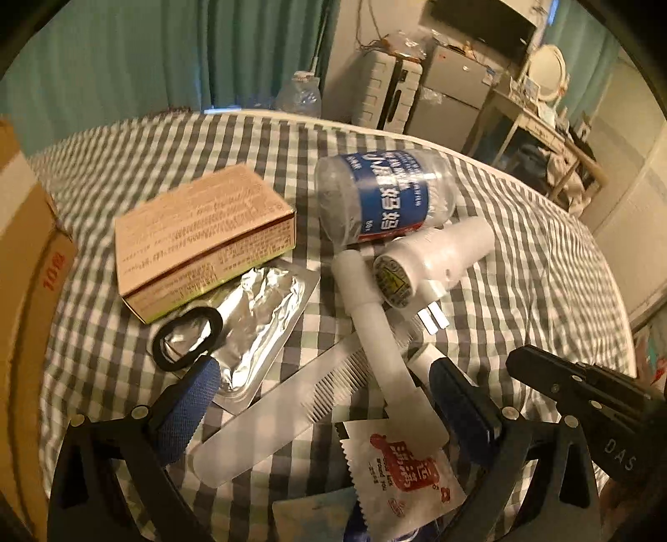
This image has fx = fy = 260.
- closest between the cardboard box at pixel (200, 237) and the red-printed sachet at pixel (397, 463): The red-printed sachet
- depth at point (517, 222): 199 millimeters
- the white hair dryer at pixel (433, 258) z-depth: 125 millimeters
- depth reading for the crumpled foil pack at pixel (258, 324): 134 millimeters
